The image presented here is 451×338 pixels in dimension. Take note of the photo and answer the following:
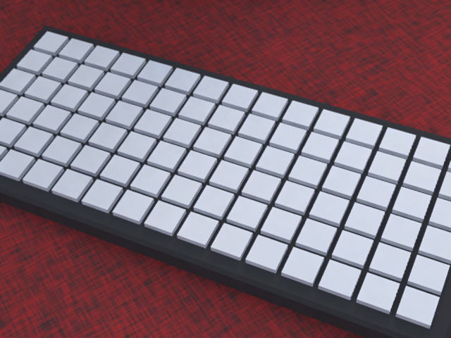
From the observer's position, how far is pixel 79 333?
0.371 metres

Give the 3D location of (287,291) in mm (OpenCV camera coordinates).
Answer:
(30, 59, 364)

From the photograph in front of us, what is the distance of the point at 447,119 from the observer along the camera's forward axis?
44.9 centimetres

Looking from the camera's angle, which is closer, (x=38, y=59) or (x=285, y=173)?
(x=285, y=173)

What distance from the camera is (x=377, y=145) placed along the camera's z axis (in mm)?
420

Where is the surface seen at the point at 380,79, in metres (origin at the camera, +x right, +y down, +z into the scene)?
(0.096, -0.056, 0.473)

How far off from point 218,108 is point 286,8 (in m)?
0.121

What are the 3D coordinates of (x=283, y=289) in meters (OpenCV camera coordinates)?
(0.028, 0.058, 0.365)

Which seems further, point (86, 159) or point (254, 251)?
point (86, 159)

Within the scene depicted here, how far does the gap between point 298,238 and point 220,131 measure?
87 millimetres

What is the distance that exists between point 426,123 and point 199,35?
0.162m

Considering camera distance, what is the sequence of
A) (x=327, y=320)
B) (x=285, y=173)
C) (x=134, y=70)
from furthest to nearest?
(x=134, y=70)
(x=285, y=173)
(x=327, y=320)

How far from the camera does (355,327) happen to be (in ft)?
1.168

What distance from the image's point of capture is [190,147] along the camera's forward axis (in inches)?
16.78

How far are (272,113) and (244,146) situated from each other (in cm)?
3.0

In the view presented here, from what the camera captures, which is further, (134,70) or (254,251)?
(134,70)

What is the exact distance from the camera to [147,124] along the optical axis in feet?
1.427

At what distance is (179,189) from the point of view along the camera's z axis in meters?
0.404

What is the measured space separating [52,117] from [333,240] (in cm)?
18.0

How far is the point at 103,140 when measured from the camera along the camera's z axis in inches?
16.89

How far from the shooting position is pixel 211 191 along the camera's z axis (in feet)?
1.317

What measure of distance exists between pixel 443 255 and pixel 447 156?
0.067m

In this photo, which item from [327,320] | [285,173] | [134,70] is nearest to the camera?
[327,320]
